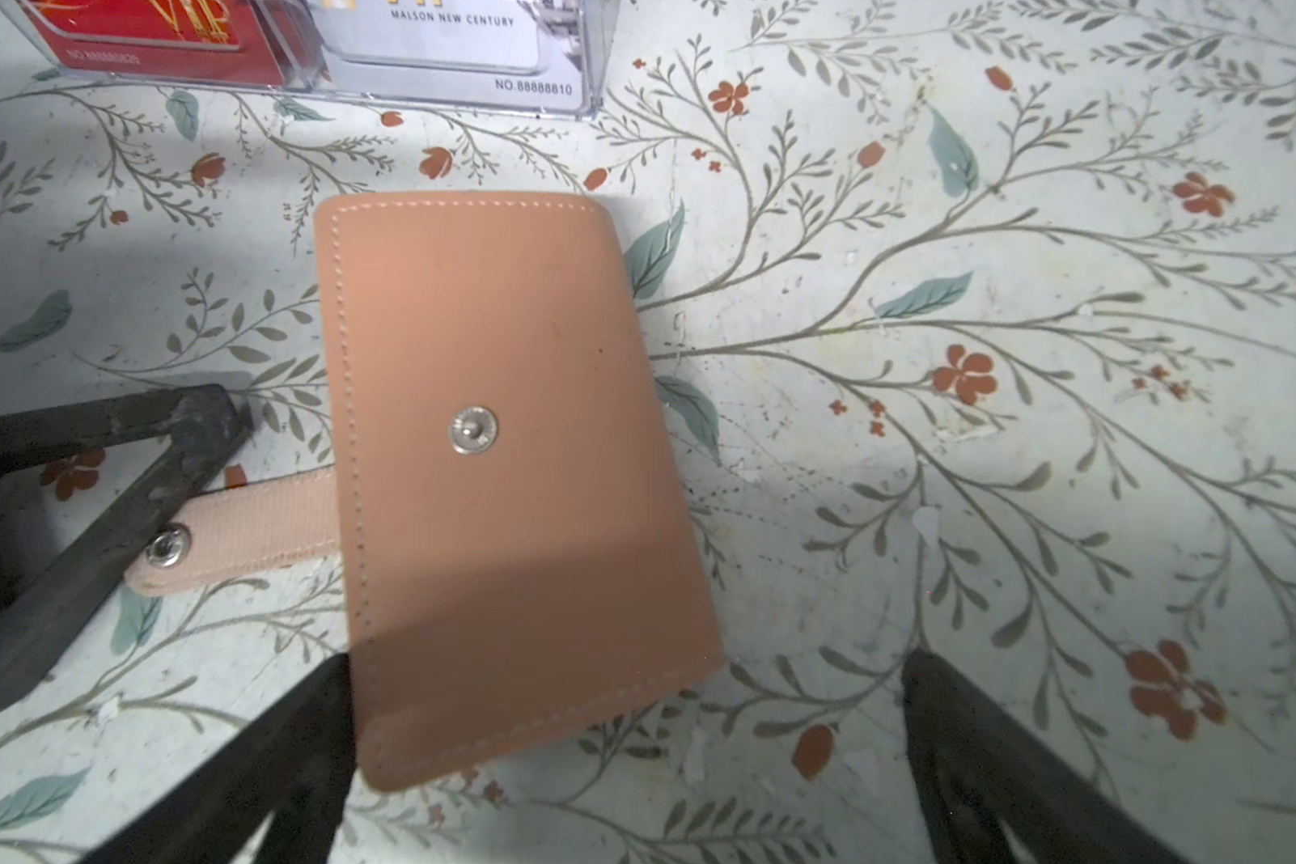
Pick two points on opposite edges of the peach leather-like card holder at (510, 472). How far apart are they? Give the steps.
True size ≈ 13.7 cm
Edge pixels: (139, 553), (662, 415)
Size in pixels = √((662 − 139)² + (553 − 415)²) = 541 px
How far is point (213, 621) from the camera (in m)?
0.14
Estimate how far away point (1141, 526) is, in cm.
13.0
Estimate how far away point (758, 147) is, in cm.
17.1
